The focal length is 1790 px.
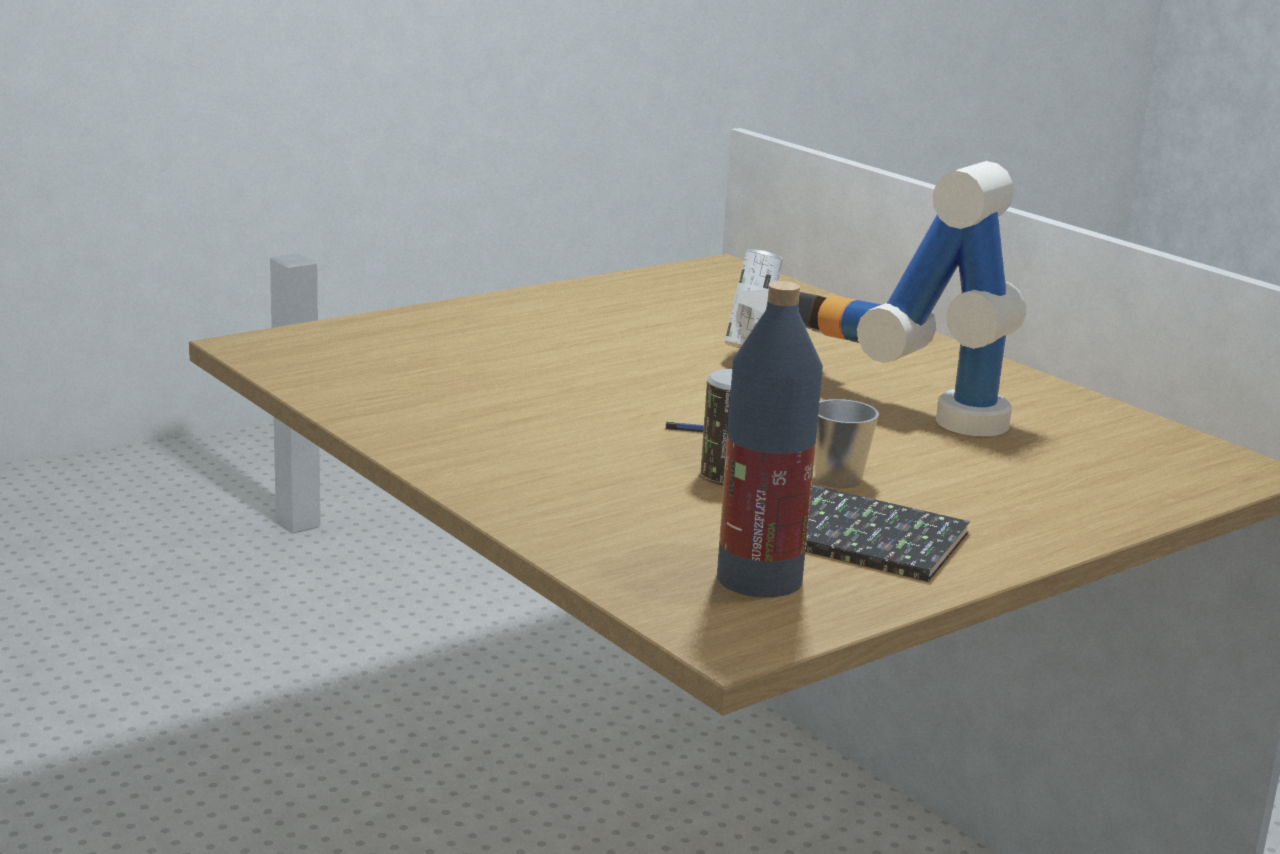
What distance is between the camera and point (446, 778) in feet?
9.37

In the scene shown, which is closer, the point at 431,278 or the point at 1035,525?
the point at 1035,525

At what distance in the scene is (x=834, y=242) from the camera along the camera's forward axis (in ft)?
9.11

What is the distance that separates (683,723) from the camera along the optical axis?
10.019ft

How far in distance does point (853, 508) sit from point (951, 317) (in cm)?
36.0

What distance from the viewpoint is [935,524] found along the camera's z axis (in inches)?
76.56

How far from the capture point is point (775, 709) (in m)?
3.11

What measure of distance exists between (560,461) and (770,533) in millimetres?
404

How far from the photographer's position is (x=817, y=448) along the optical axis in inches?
80.94

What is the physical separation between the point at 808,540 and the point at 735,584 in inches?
5.22

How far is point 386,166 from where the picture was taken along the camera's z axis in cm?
419.6

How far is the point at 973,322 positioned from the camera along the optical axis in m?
2.19

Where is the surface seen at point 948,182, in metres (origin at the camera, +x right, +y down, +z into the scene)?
(0.374, -0.296, 2.167)

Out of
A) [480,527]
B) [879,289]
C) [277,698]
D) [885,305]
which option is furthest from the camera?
[277,698]

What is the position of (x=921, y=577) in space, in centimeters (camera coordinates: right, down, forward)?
(29.0, 15.5, 184.1)

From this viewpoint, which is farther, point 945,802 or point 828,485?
point 945,802

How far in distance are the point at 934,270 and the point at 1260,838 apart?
873 mm
